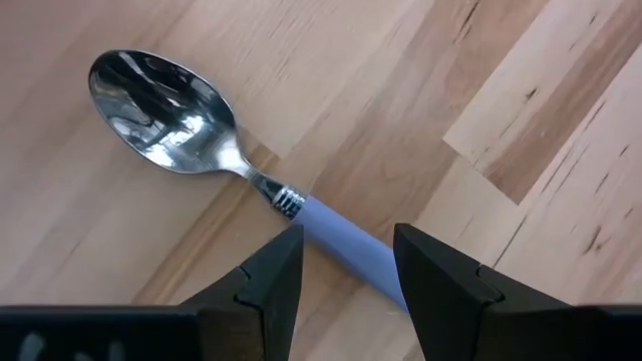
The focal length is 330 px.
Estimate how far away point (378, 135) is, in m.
0.130
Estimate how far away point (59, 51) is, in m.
0.117
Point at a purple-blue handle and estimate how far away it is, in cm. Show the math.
Position in the image: (362, 252)
Edge pixels: (347, 267), (371, 235)
Span in the image = sqrt((371 - 347)**2 + (267 - 235)**2) = 40 px
Actual span ~ 1.5 cm
Distance = focal length * actual span / span in the image = 330 * 1.5 / 40 = 12.4 cm
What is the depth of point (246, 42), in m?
0.124
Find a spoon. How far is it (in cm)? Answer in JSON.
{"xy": [164, 109], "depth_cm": 11.3}
